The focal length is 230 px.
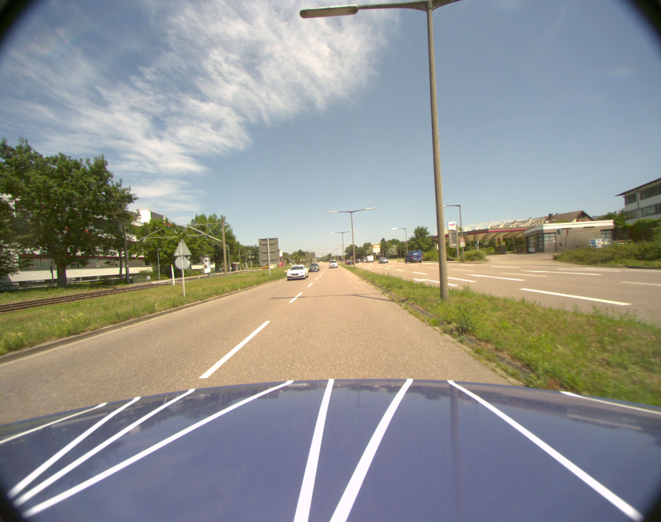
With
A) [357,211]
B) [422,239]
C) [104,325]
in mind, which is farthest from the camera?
[422,239]

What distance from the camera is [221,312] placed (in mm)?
8610

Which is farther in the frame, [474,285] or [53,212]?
[53,212]

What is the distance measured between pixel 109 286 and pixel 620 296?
37.7 metres

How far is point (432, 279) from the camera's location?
51.4ft

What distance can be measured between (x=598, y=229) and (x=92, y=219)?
66.3m

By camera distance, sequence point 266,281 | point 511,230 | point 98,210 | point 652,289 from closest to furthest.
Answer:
point 652,289 < point 266,281 < point 98,210 < point 511,230

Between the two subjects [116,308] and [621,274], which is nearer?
[116,308]

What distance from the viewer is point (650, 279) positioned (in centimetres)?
998

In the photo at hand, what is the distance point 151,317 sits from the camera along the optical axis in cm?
759

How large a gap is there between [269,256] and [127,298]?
16841 millimetres

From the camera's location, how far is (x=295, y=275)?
22.1 meters

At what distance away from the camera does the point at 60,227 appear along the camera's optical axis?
782 inches

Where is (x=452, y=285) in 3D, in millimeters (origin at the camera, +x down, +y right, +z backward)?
(1178, 6419, -12355)

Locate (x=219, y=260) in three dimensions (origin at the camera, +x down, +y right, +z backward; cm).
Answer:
(-74, -3051, -6330)

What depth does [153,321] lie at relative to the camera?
7439 mm

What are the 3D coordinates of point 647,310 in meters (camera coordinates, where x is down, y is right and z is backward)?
(1.16, 7.84, -5.77)

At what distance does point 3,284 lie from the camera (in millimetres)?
25937

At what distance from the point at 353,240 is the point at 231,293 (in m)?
23.7

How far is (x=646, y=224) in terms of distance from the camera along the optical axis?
3541 cm

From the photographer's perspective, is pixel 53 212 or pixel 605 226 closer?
pixel 53 212

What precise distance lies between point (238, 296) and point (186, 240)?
33.3 m

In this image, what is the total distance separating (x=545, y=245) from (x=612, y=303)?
39.1 meters
